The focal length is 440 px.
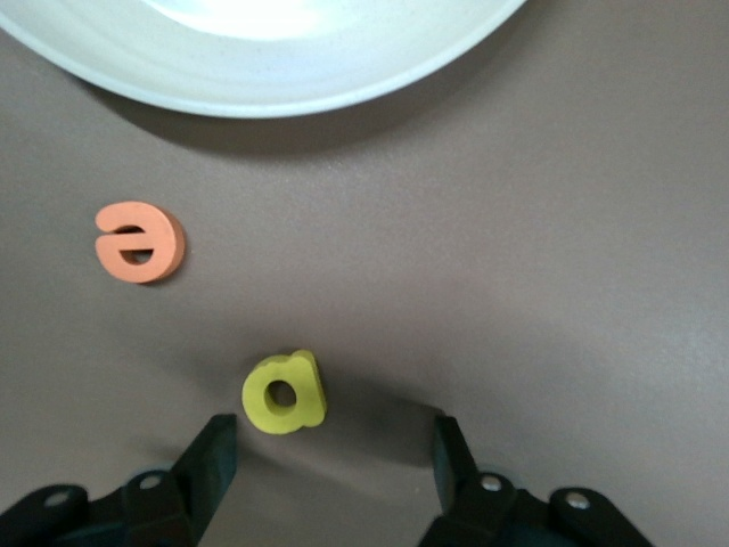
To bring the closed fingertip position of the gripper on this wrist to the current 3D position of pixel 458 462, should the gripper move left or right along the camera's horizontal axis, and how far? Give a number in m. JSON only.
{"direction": "right", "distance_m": 0.036}

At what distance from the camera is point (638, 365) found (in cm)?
15.2

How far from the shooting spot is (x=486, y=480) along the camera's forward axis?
4.40 inches

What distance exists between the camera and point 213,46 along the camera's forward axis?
131 mm

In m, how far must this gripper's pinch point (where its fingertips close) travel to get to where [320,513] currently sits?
0.026

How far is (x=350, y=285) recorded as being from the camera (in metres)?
0.147

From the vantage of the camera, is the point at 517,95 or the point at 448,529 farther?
the point at 517,95

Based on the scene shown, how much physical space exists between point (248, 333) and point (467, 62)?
114 mm

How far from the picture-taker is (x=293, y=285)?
0.147 m

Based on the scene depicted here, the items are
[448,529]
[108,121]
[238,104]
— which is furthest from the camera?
[108,121]

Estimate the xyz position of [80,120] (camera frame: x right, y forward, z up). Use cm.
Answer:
(-9.2, 14.0, 5.0)

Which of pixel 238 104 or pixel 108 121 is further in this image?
pixel 108 121

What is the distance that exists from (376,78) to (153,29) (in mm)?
72

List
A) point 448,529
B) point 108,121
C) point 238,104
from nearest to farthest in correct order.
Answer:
point 448,529, point 238,104, point 108,121

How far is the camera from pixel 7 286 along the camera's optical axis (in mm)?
144

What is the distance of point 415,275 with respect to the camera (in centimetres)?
14.8

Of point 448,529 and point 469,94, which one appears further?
point 469,94

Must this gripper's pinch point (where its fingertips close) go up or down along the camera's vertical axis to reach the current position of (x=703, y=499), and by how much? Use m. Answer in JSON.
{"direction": "down", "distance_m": 0.021}

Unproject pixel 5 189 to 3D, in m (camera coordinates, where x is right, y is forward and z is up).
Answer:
(-0.117, 0.141, 0.028)

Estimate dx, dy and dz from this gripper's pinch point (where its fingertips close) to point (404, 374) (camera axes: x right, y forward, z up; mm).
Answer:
(24, -13, 26)

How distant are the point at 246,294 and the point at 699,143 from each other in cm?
16.0

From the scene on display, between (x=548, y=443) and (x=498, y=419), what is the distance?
0.020 m

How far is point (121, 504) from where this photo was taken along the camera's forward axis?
10.5 centimetres

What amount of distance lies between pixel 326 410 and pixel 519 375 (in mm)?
67

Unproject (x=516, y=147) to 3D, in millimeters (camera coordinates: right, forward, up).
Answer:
(49, 145, 42)

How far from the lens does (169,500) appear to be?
104 mm
